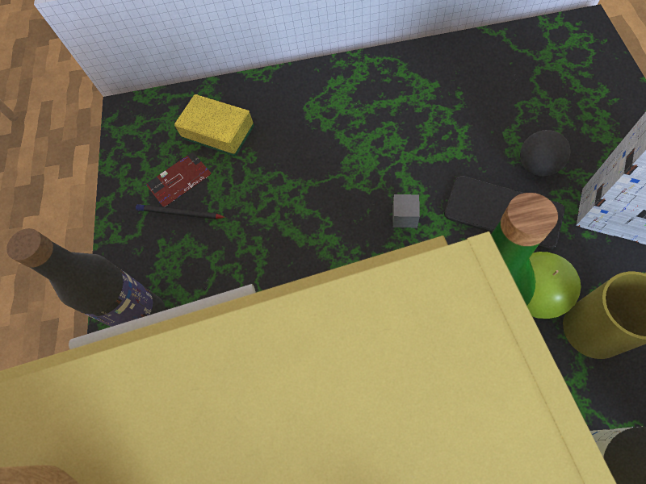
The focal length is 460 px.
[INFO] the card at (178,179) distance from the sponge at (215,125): 9.8 centimetres
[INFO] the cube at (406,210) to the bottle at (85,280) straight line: 38.0 centimetres
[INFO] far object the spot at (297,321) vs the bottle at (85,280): the bottle at (85,280)
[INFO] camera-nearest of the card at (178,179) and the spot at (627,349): the spot at (627,349)
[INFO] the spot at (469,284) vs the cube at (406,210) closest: the spot at (469,284)
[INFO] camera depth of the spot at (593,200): 56.0 centimetres
